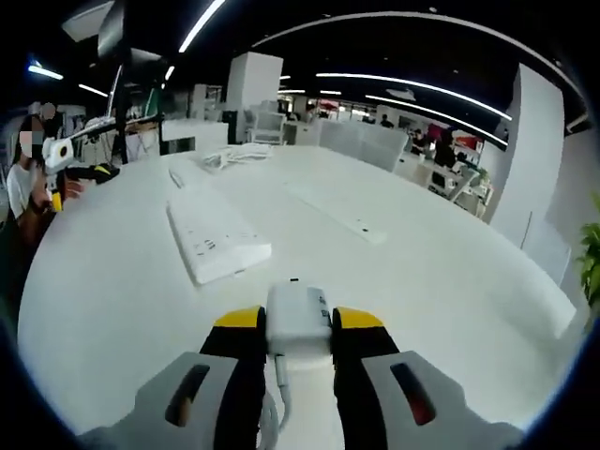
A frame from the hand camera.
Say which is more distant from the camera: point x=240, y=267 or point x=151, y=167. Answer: Point x=151, y=167
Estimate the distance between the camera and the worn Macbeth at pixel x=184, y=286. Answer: Worn Macbeth not visible
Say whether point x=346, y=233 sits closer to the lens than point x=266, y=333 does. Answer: No
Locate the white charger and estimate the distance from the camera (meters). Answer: x=299, y=319, 0.095 m
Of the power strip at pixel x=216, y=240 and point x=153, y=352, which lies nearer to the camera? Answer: Point x=153, y=352
